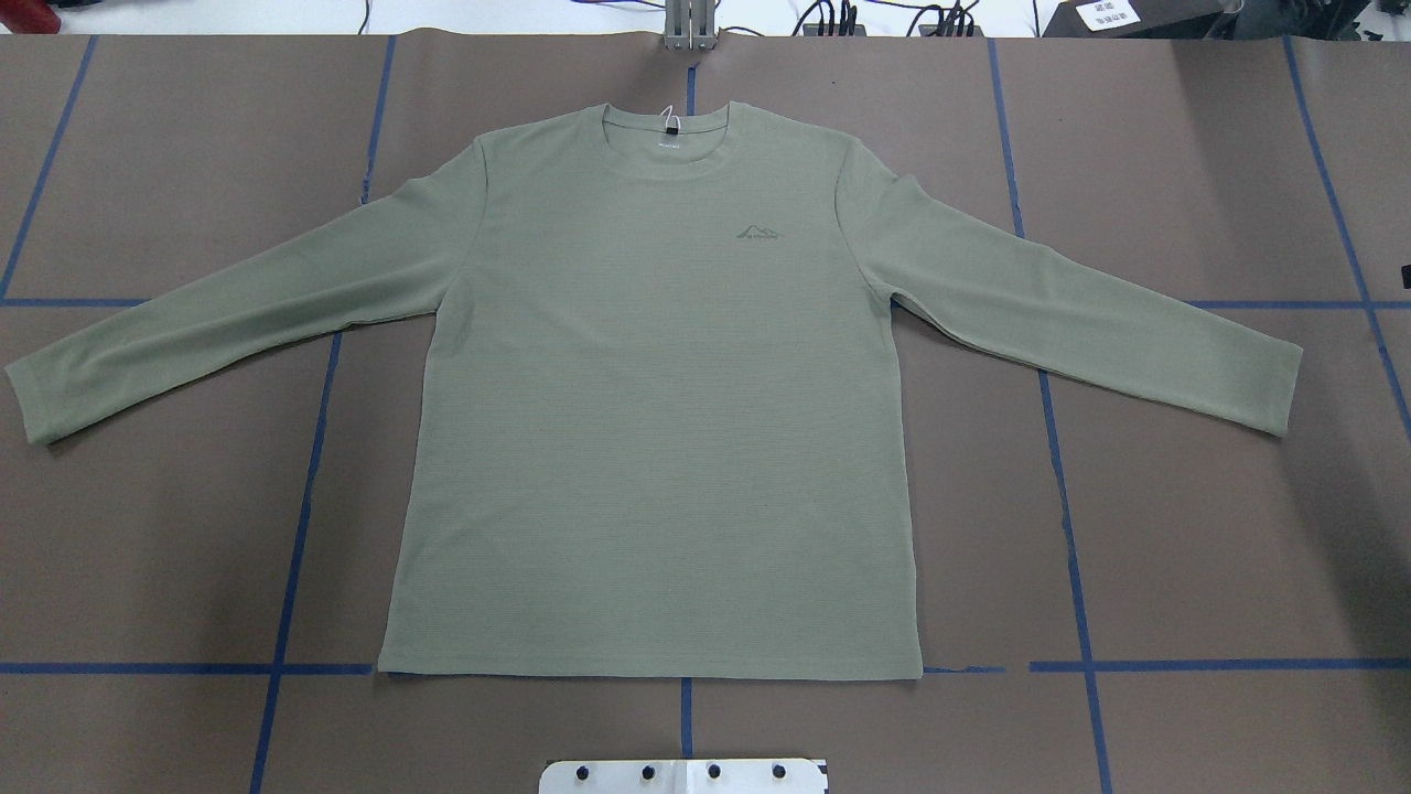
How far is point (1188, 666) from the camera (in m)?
0.765
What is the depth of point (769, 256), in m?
0.924
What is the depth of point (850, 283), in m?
0.904
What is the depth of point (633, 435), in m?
0.842
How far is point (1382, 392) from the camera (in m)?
0.867
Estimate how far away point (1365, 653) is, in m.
0.770
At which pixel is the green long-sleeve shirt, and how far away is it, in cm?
(657, 427), 84.6 cm
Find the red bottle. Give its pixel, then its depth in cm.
(21, 17), 111.8 cm
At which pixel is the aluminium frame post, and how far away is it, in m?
(689, 25), 0.986 m
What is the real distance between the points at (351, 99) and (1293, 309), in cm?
118.4
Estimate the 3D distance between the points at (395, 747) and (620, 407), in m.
0.396
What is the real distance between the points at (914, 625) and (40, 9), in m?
1.475
